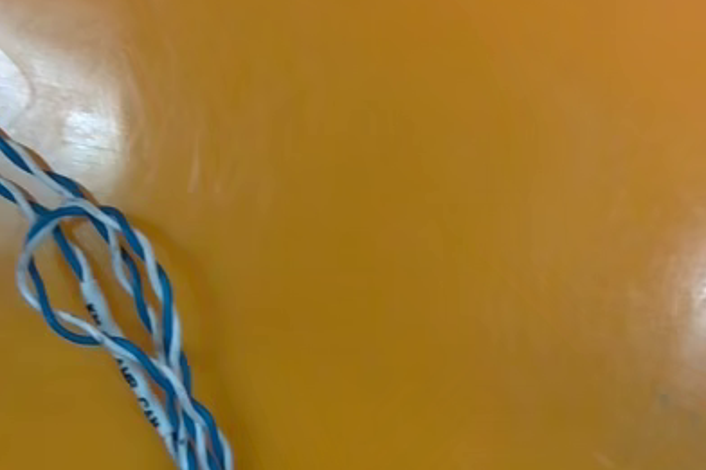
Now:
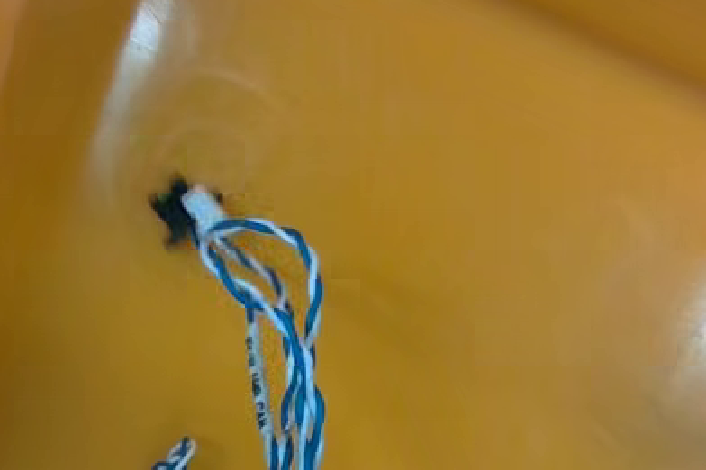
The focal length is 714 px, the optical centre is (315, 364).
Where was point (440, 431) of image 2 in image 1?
out of view
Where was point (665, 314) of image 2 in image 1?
[648, 247]
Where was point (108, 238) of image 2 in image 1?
out of view
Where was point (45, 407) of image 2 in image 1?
out of view
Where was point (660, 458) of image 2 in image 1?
out of view
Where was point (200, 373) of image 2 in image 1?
out of view
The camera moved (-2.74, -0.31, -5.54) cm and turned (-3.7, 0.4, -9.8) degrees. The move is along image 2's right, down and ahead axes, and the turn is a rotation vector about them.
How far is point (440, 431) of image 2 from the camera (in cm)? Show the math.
Same point in image 1: out of view, so can't triangulate
Depth by eye ≈ 15.5 cm
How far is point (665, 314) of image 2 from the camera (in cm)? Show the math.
Same point in image 1: (648, 247)
Lens distortion: small
Without the rotation = (648, 247) rotated by (3.7, -0.4, 9.8) degrees = (664, 259)
Shift in y = 259 − 314 = -55 px
Pixels from centre = 259 − 364 = -105 px
Depth = (focal length × move down − pixels from centre × move ahead) / shift = (714 × (-0.31) − (-105) × (-5.54)) / (-55) = (-221.34 − 581.7) / (-55) = -803.04 / (-55) = 14.6 cm
